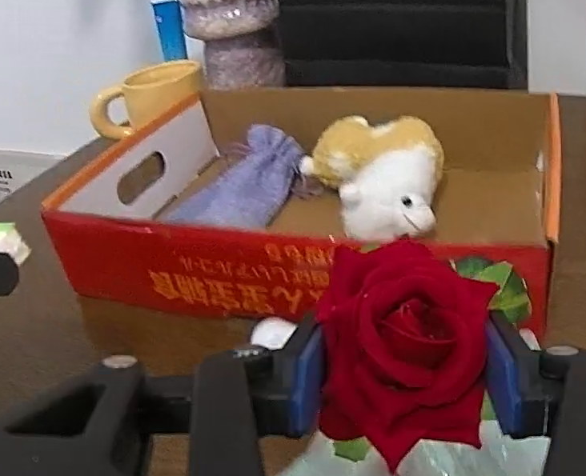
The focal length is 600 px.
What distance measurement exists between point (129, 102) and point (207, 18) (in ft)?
0.454

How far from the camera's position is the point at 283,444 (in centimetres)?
27.7

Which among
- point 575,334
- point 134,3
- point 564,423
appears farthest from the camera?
point 134,3

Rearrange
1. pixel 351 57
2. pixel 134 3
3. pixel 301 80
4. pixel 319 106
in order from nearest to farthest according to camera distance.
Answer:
pixel 319 106
pixel 351 57
pixel 301 80
pixel 134 3

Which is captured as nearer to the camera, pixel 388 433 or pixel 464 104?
pixel 388 433

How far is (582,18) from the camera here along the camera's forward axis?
1.886 ft

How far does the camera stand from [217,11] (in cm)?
65.7

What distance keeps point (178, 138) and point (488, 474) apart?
1.338 ft

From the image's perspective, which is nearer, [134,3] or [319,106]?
[319,106]

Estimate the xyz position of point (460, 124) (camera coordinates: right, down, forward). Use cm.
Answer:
(13.7, -9.3, 47.0)

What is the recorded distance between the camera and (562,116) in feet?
1.847

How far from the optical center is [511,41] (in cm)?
52.0

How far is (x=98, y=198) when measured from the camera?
0.441 meters

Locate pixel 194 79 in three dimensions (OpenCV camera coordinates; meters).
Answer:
(-0.111, -0.168, 0.626)

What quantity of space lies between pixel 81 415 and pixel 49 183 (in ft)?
1.948

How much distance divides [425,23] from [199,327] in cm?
36.6

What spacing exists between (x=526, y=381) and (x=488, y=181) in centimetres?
39.8

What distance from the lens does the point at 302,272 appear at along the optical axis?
0.319 meters

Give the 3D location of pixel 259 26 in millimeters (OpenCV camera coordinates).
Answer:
(-45, -245, 669)

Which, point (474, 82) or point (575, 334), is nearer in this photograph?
point (575, 334)

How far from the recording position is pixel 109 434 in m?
0.075

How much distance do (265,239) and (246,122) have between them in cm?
26.1

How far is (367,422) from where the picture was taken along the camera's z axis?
12.3 cm
